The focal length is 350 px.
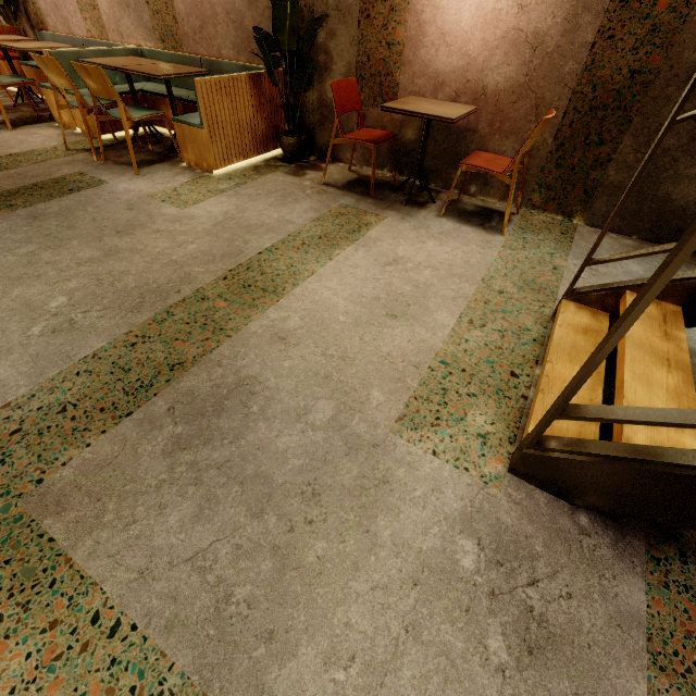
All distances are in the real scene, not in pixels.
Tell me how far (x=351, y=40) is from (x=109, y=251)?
300cm

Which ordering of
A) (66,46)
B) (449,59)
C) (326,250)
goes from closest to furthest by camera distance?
(326,250), (449,59), (66,46)

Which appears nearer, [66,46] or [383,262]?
[383,262]

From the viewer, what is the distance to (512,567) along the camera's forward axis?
1.20m

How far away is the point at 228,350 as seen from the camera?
185 centimetres

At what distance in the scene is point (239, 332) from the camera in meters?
1.96

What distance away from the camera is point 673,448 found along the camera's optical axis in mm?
1088

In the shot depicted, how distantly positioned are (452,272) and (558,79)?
1848 millimetres

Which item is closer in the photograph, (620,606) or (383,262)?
(620,606)

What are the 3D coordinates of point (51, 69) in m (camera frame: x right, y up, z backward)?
(-2.83, 2.66, -3.32)

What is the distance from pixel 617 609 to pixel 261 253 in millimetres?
2597

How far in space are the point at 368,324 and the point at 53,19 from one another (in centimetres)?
730

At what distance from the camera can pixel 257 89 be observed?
3678 mm

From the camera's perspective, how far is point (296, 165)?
399cm

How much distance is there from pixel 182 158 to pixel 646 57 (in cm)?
414

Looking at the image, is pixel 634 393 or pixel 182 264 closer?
pixel 634 393

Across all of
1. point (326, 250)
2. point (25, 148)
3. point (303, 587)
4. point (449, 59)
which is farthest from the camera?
point (25, 148)

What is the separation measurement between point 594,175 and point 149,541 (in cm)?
397

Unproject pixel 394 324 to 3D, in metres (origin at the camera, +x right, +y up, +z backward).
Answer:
(0.28, 0.14, -2.08)

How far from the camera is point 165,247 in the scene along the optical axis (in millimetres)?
2564

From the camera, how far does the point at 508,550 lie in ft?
4.04

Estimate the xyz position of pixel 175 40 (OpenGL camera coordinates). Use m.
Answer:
(-2.16, 3.85, -4.36)

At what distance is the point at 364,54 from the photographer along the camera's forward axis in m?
3.38
